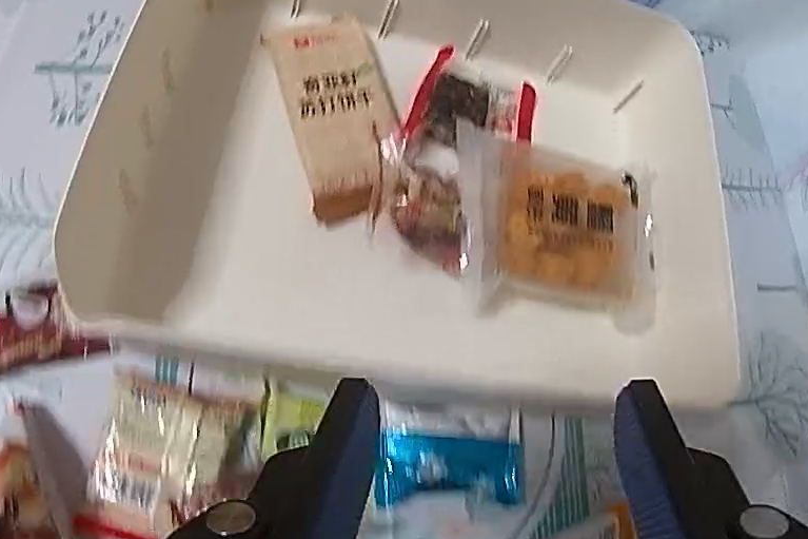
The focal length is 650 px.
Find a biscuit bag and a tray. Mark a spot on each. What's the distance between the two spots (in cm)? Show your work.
Biscuit bag: at (554, 226), depth ≈ 35.0 cm
Tray: at (191, 239), depth ≈ 31.2 cm
Gap across the image ≈ 19.0 cm
Depth gap = 35.0 - 31.2 = 3.8 cm
Distance = √(gap across the image² + depth gap²) = √(19.0² + 3.8²) = 19.4 cm
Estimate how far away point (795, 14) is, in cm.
48.6
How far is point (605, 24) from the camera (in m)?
0.392
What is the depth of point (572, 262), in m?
0.349
